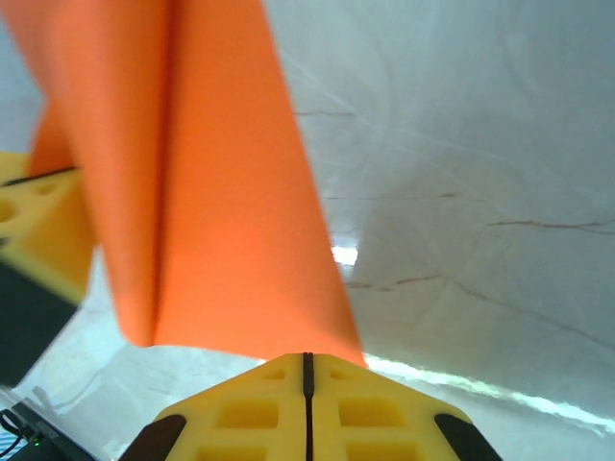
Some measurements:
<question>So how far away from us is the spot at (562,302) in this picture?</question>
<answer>roughly 0.065 m</answer>
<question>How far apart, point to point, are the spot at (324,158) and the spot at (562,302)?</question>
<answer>roughly 0.051 m</answer>
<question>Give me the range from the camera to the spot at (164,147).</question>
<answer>roughly 0.101 m</answer>
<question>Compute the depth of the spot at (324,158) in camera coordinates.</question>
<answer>roughly 0.078 m</answer>
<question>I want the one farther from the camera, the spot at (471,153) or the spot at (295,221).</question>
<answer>the spot at (295,221)</answer>
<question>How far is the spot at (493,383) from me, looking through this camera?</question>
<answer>roughly 0.080 m</answer>
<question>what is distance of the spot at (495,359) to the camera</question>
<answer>roughly 0.077 m</answer>
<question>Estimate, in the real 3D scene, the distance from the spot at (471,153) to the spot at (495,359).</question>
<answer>roughly 0.044 m</answer>
